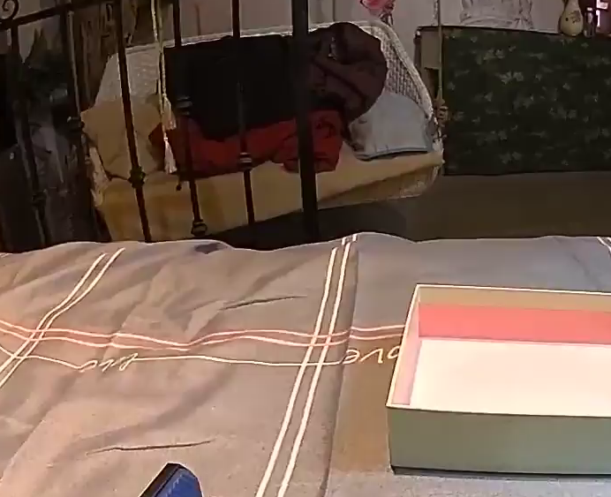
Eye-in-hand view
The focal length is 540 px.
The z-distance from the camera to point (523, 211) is 213 cm.
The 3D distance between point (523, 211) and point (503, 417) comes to 204 cm.
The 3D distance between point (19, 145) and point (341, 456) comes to 170 cm.
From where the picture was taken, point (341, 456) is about 33 cm away.
